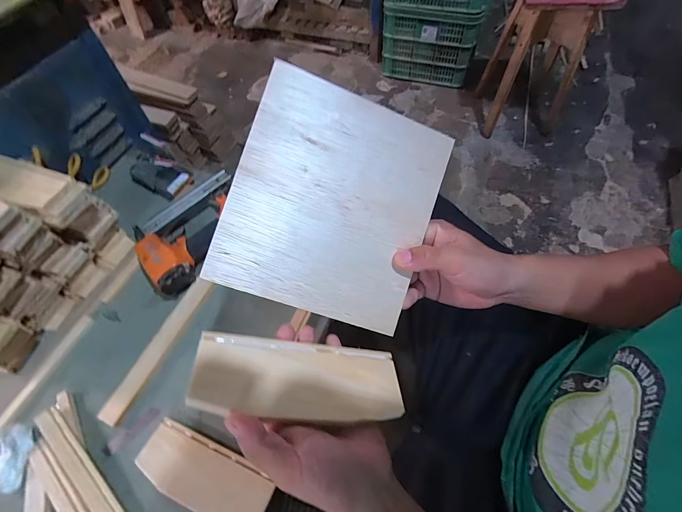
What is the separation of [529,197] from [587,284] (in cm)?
100.1

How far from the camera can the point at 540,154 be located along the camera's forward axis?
1324 mm

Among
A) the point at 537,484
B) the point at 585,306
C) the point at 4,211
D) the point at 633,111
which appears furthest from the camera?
the point at 633,111

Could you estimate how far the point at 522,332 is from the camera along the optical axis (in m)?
0.423

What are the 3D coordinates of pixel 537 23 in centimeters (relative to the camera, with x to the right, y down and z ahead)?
(59.8, -70.5, 101.4)

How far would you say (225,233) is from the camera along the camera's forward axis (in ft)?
0.974

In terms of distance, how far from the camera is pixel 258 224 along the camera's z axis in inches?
11.97

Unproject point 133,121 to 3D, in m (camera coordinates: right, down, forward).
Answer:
(-0.530, -0.343, 0.853)

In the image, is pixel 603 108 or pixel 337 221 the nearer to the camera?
pixel 337 221

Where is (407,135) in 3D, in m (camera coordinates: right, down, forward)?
(0.066, -0.120, 0.332)

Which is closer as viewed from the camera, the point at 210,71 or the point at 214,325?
the point at 214,325

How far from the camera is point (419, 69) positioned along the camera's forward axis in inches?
60.09

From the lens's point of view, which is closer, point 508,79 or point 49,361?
point 49,361

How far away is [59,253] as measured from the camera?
0.535 meters

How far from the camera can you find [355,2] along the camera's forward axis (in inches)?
59.30

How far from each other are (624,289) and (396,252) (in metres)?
0.241

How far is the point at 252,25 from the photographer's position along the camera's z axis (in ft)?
5.605

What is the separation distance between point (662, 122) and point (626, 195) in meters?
0.439

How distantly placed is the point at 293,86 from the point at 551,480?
0.421 meters

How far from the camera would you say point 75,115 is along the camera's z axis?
28.15 inches

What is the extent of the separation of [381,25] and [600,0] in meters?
0.812

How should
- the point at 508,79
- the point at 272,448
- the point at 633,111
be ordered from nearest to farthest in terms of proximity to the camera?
the point at 272,448 → the point at 508,79 → the point at 633,111

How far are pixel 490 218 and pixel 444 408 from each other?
0.926 meters
